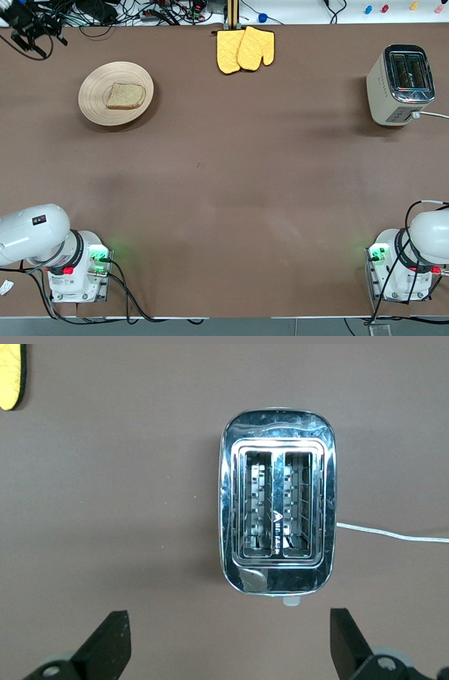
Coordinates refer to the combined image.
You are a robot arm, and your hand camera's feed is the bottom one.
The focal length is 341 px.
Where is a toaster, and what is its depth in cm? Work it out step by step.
Location: (276, 504)
Endpoints: (277, 409), (277, 596)
Span in the image = 596 - 409 = 187 px
True span ≈ 24.9 cm
Distance from the camera = focal length * true span / span in the image = 341 * 24.9 / 187 = 45.4 cm
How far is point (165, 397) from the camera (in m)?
0.618
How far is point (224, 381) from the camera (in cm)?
61.6
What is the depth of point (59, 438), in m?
0.621
